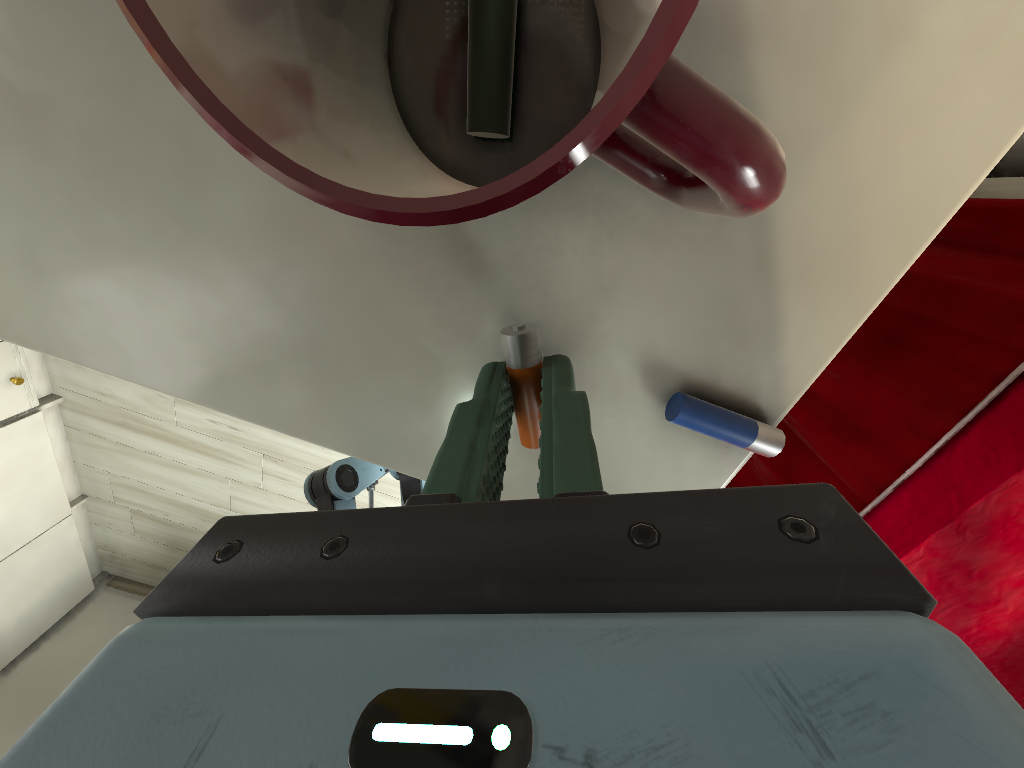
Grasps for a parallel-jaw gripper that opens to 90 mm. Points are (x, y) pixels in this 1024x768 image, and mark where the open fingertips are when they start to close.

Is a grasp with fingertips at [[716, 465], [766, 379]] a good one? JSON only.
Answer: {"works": true}

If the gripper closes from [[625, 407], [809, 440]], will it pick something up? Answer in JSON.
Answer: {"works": true}

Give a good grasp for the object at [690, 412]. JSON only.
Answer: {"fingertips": [[700, 448], [743, 385]]}

